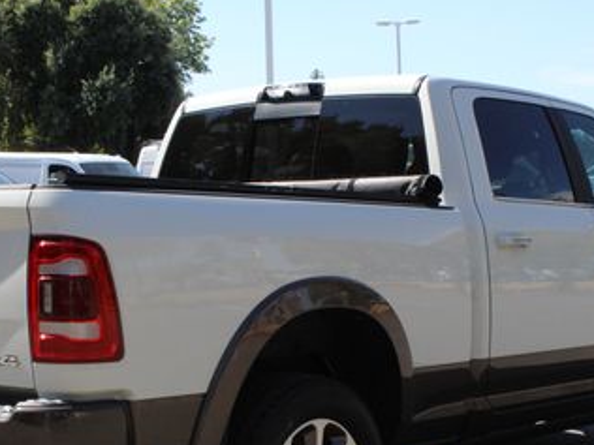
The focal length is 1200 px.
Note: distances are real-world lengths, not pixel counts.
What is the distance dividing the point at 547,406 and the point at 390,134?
1.44 meters

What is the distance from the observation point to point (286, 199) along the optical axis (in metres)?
4.32

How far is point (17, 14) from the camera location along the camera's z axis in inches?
1910

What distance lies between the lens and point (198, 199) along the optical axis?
3.99 m

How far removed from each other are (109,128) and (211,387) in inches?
1716

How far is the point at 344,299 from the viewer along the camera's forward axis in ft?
14.5

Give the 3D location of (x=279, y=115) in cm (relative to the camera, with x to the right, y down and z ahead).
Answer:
(-9, -51, 584)

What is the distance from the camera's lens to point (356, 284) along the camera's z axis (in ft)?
14.7

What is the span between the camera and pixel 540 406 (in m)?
5.45

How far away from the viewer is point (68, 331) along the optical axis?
3.62 metres

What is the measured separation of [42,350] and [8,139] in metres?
50.2

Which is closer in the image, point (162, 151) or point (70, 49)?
point (162, 151)

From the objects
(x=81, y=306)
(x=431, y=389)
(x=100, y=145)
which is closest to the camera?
(x=81, y=306)

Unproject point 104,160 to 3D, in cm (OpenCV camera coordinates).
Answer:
(-411, -132, 2577)

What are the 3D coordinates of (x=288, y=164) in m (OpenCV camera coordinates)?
(-0.04, -0.28, 5.77)

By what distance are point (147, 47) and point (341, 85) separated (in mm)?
43621

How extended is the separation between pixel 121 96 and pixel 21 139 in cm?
790

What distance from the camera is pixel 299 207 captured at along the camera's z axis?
4349 mm

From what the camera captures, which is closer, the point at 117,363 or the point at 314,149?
the point at 117,363

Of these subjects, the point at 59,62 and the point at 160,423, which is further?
the point at 59,62

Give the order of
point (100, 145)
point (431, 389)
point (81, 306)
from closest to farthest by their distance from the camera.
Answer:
point (81, 306) < point (431, 389) < point (100, 145)

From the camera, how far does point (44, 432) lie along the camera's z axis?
3568mm

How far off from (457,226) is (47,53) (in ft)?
148
